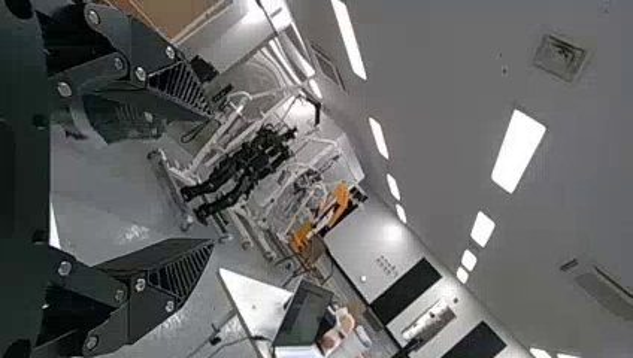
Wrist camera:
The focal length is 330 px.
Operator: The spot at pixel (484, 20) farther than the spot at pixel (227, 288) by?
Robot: 114cm farther.
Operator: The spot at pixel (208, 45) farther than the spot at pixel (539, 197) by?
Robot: 231cm farther.
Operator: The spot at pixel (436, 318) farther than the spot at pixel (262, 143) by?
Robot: 511cm farther.
